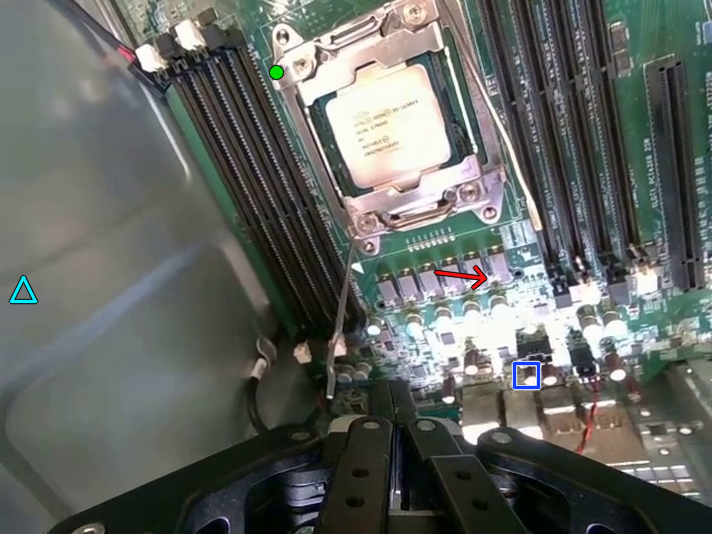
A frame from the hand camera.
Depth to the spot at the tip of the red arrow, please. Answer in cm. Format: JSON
{"answer_cm": 19.9}

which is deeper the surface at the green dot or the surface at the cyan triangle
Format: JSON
{"answer": "surface at the green dot"}

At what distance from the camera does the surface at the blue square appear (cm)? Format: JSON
{"answer_cm": 21.0}

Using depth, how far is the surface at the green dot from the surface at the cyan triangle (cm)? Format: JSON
{"answer_cm": 11.8}

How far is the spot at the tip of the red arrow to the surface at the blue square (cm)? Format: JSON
{"answer_cm": 5.3}

